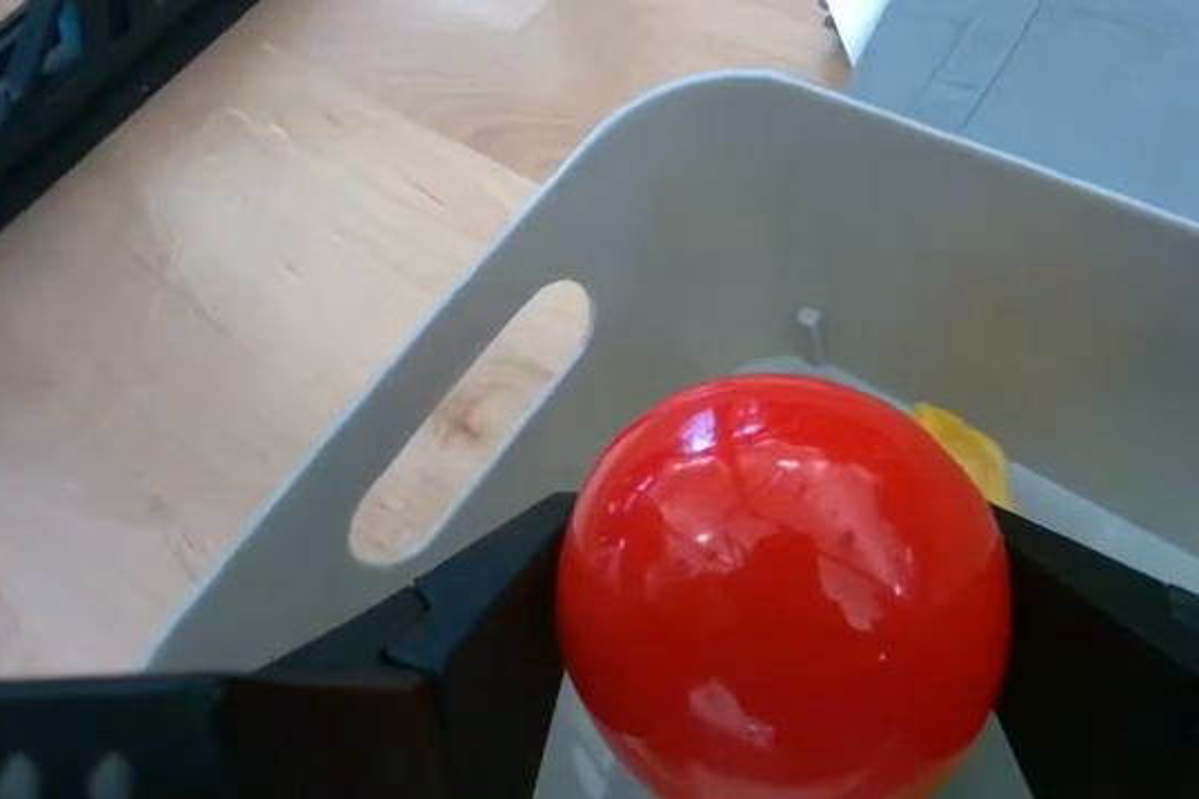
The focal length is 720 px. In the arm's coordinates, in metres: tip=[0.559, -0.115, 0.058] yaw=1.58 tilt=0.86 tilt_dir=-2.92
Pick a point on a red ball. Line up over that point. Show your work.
Red ball: pixel (781, 584)
Spot straight below the gripper: (773, 533)
Error right in the picture ≈ 0.006 m
Error up in the picture ≈ -0.016 m
Picture right, in the arm's axes = (cos(yaw), sin(yaw)) = (cos(1.58), sin(1.58)) = (-0.009, 1.000)
Picture up, in the arm's axes = (-sin(yaw), cos(yaw)) = (-1.000, -0.009)
Move = error right × picture right + error up × picture up = 0.006 × (-0.009, 1.000) + (-0.016) × (-1.000, -0.009) = (0.016, 0.006) m
Goal = tip + move = (0.559, -0.115) + (0.016, 0.006) = (0.575, -0.109) m
Length of the move = √(0.016² + 0.006²) = 0.017 m
Lined up to begin with (within 0.02 m)? 0.017 < 0.02, so yes
